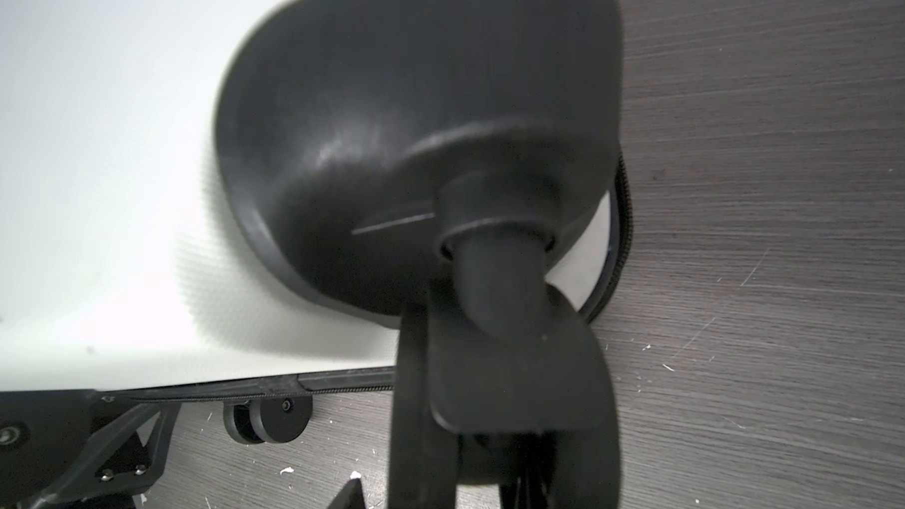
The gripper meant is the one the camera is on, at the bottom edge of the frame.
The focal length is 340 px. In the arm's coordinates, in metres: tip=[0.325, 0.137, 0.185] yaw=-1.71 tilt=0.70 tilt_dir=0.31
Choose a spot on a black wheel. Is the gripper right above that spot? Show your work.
Black wheel: at (278, 415)
Spot straight below the gripper: (536, 406)
Offset right in the picture ≈ -0.208 m
Offset up in the picture ≈ -0.010 m
Picture right, in the arm's axes = (cos(yaw), sin(yaw)) = (cos(-1.71), sin(-1.71)) = (-0.139, -0.990)
Picture up, in the arm's axes = (-sin(yaw), cos(yaw)) = (0.990, -0.139)
Move = offset right × picture right + offset up × picture up = -0.208 × (-0.139, -0.990) + (-0.010) × (0.990, -0.139) = (0.019, 0.207) m
New position = tip + move = (0.325, 0.137) + (0.019, 0.207) = (0.344, 0.344) m
Length of the move = √(0.019² + 0.207²) = 0.208 m
Lined up (within 0.02 m)? 0.208 ≥ 0.02, so no
